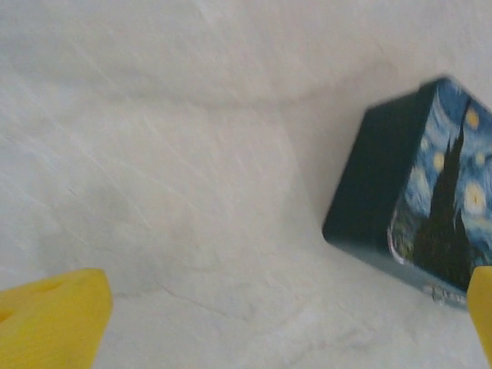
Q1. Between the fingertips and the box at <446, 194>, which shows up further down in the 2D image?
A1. the fingertips

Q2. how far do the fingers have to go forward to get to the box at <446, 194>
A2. 4.9in

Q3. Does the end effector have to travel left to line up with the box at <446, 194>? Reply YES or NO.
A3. NO

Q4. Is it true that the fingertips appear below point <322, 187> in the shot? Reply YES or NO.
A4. YES

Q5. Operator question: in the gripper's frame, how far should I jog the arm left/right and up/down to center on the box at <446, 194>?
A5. 4.0in to the right, 2.0in down

